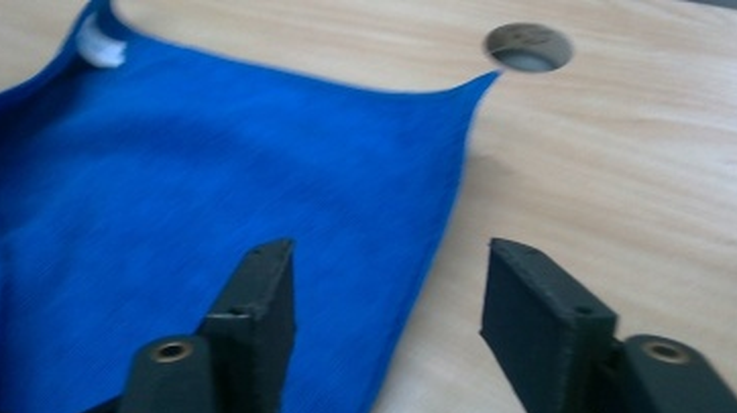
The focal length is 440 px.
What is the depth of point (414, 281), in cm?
17.4
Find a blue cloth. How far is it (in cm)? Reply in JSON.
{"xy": [112, 175], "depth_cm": 21.4}
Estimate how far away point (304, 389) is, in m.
0.15
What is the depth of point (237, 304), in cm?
7.4
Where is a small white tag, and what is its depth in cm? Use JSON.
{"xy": [100, 49], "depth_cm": 26.9}
